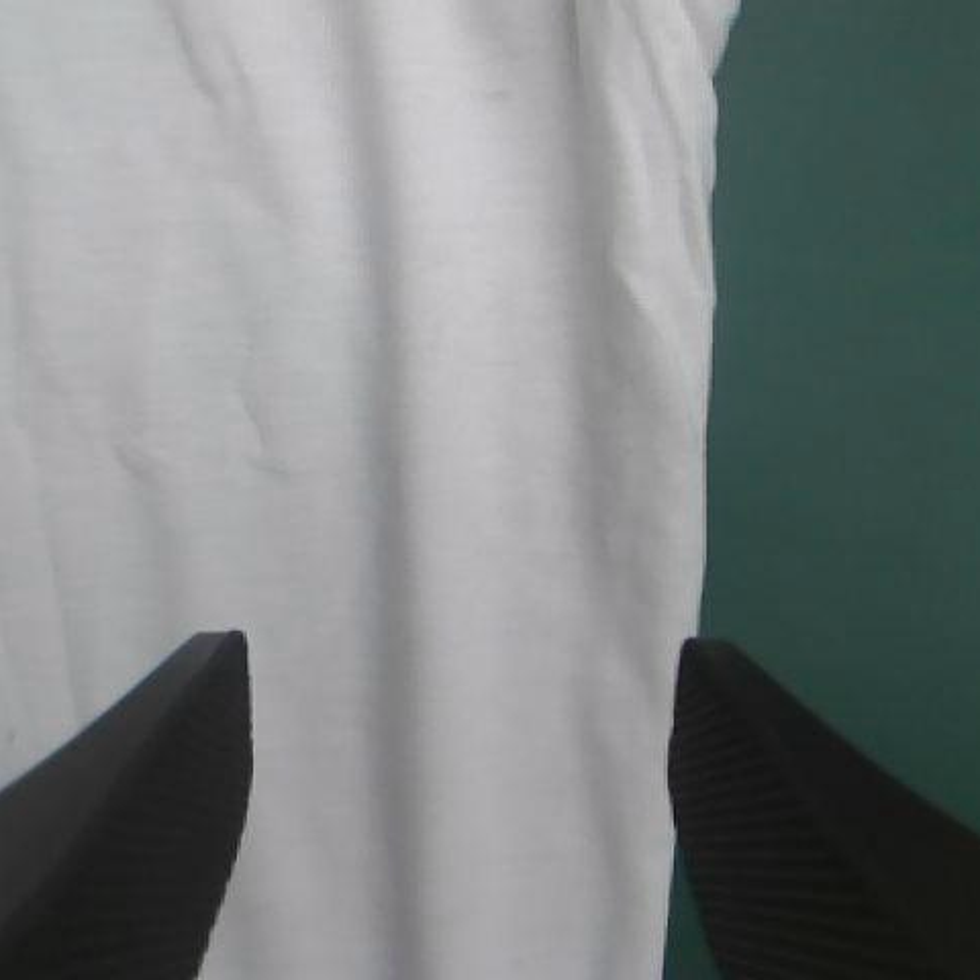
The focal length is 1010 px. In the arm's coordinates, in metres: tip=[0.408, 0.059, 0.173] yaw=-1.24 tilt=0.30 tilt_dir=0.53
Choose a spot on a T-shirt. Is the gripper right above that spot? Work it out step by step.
T-shirt: at (313, 366)
Where the gripper would land: (482, 568)
Offset right in the picture ≈ -0.037 m
Offset up in the picture ≈ 0.041 m
Picture right, in the arm's axes = (cos(yaw), sin(yaw)) = (cos(-1.24), sin(-1.24)) = (0.325, -0.946)
Picture up, in the arm's axes = (-sin(yaw), cos(yaw)) = (0.946, 0.325)
Move = offset right · picture right + offset up · picture up = -0.037 · (0.325, -0.946) + 0.041 · (0.946, 0.325) = (0.027, 0.048) m
New position = tip + move = (0.408, 0.059) + (0.027, 0.048) = (0.435, 0.107) m
Length of the move = √(0.027² + 0.048²) = 0.055 m
Lined up (within 0.02 m)? 0.055 ≥ 0.02, so no
